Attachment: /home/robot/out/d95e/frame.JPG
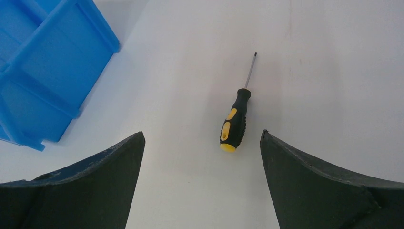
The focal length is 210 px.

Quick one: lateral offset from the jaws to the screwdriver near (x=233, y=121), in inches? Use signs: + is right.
+1.4
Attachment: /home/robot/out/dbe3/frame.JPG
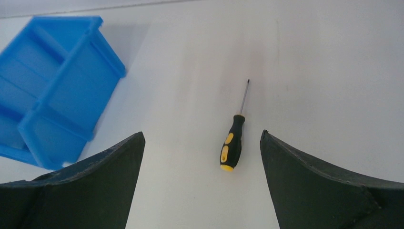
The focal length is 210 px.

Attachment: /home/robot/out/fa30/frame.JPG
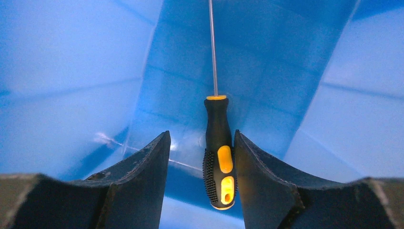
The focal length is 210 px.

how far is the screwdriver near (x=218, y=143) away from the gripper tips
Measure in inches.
0.6
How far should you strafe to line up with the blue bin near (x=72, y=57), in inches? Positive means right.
-1.9
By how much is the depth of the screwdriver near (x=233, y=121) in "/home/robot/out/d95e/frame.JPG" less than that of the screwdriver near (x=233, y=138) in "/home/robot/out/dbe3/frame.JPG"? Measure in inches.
1.9
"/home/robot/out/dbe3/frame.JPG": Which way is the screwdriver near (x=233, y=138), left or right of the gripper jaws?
right
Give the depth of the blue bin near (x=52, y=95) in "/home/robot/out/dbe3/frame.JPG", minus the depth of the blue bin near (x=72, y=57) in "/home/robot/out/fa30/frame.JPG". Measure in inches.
7.9
